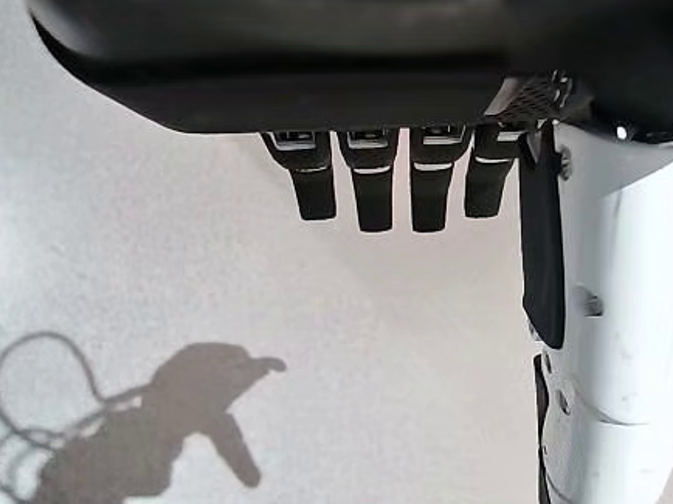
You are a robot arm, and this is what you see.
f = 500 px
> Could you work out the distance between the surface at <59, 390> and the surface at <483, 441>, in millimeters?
528 millimetres
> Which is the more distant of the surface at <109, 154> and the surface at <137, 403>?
the surface at <109, 154>
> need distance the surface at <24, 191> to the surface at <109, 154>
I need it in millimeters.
106 millimetres
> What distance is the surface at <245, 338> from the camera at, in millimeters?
633 millimetres
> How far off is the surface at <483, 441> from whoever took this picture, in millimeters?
702 millimetres
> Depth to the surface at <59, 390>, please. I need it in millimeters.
529 millimetres
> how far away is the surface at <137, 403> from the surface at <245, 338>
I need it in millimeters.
136 millimetres
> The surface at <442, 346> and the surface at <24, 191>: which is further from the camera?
the surface at <442, 346>
